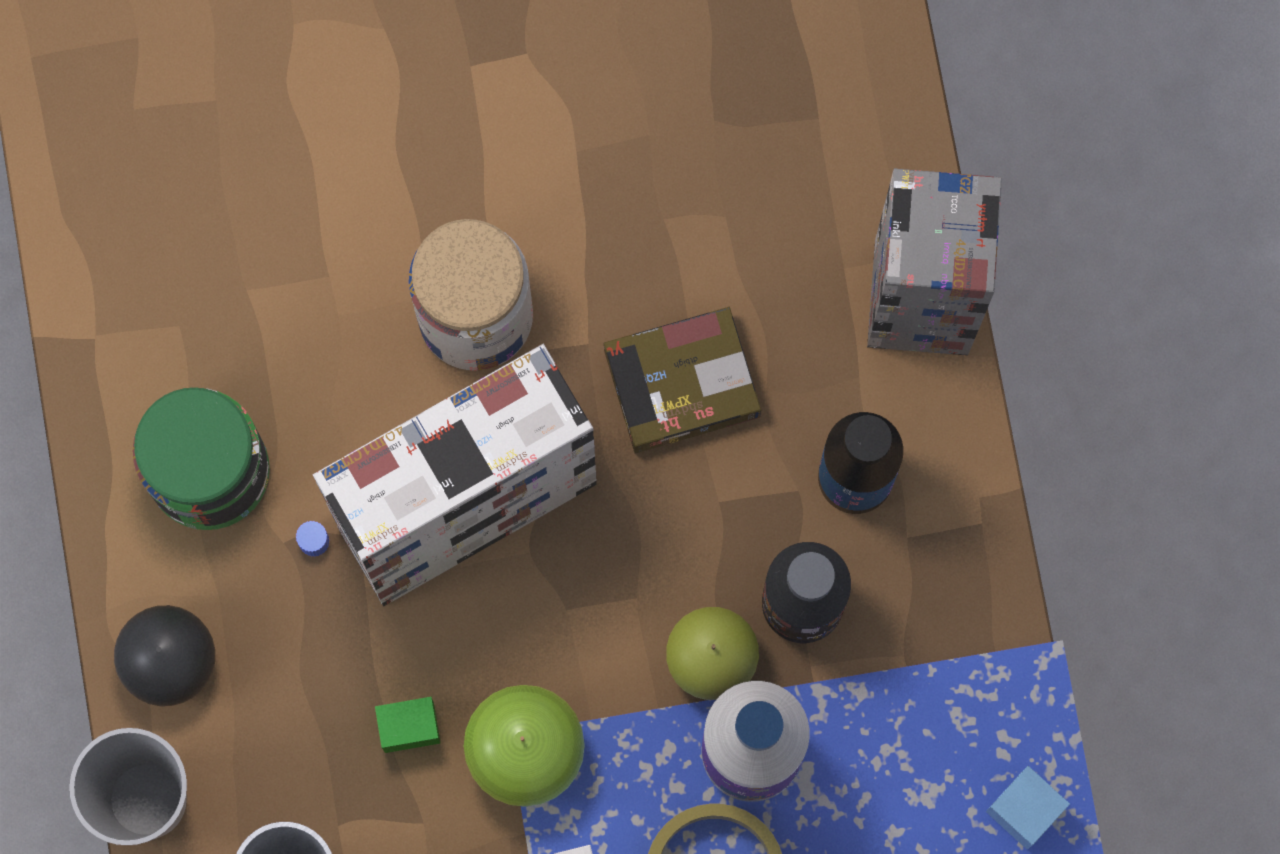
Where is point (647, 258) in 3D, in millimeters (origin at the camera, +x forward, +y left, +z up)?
(2640, -5, 115)

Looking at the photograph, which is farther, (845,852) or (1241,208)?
(1241,208)

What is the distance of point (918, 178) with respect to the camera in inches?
96.32

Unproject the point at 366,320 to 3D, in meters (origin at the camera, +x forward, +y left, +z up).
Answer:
(2.632, 0.186, 0.072)

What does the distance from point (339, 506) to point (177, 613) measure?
0.20m

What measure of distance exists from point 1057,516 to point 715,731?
106.9 centimetres

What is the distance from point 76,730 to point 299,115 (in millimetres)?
947

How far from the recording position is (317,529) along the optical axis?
2.58 m

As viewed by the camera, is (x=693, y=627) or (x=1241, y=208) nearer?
(x=693, y=627)

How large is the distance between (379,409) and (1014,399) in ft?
3.30

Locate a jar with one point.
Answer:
(471, 294)

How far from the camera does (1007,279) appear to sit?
3506 millimetres

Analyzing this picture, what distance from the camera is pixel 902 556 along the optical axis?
2603mm

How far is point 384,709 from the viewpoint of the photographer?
100.30 inches

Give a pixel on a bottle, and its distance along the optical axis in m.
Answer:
(754, 741), 2.413 m

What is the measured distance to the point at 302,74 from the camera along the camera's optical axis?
8.741 feet

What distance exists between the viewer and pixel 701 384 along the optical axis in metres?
2.60

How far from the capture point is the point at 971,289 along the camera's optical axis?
243.4 cm
